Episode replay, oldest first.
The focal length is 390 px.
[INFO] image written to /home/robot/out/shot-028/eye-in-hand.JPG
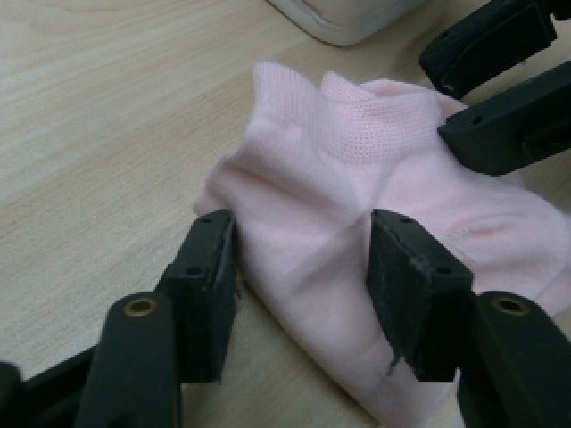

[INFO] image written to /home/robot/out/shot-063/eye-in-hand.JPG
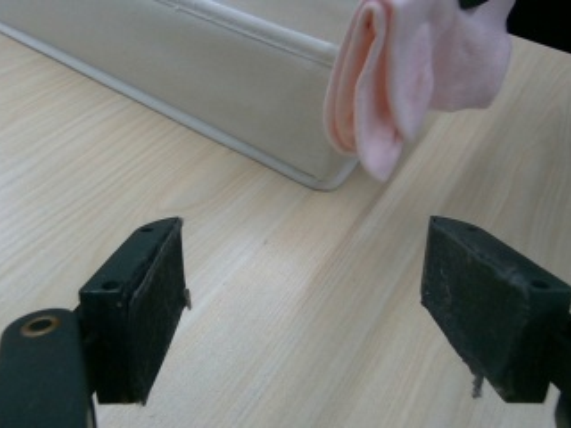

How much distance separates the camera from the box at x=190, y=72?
approx. 0.263 m
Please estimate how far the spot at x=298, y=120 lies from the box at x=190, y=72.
approx. 0.087 m
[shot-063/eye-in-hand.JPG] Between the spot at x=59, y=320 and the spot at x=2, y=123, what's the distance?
approx. 0.298 m
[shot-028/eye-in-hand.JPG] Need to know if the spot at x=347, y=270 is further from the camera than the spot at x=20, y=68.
nope
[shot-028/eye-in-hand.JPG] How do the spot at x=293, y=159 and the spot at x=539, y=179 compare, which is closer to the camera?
the spot at x=293, y=159
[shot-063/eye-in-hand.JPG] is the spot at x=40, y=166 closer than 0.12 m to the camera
nope
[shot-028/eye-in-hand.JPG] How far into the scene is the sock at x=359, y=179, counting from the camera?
approx. 0.095 m
